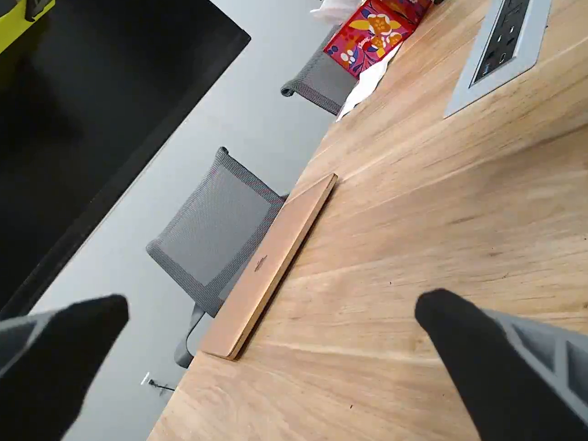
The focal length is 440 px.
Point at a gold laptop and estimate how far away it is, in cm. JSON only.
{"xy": [238, 316], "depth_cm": 60.8}
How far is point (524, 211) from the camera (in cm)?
26.5
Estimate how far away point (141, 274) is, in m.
2.376
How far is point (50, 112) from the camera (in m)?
0.331
